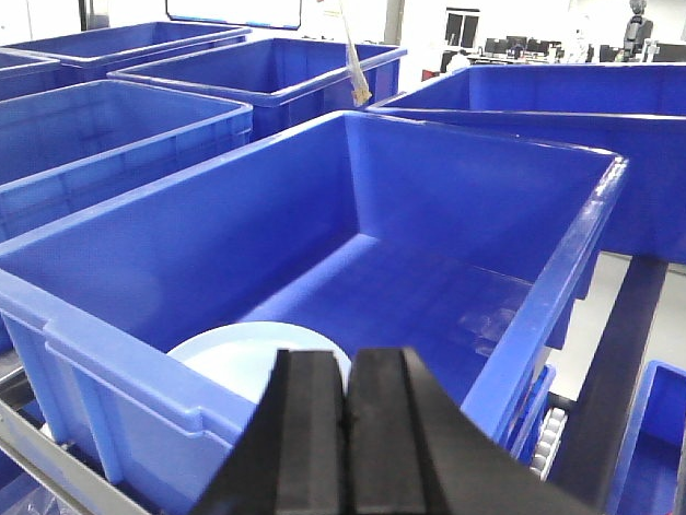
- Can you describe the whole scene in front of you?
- Your dark gripper is reaching over a large blue bin that holds a pale, round, plate-like object. More blue bins stand around and behind it. A bright background with some dark equipment is visible at the top.
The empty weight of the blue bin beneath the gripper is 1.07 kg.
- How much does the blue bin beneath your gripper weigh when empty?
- It weighs 1.07 kg when empty.
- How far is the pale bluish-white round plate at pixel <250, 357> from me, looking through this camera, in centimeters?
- 51.7 centimetres
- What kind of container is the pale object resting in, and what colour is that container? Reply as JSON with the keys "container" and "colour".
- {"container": "bin", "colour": "blue"}
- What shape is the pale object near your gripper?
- It is round.
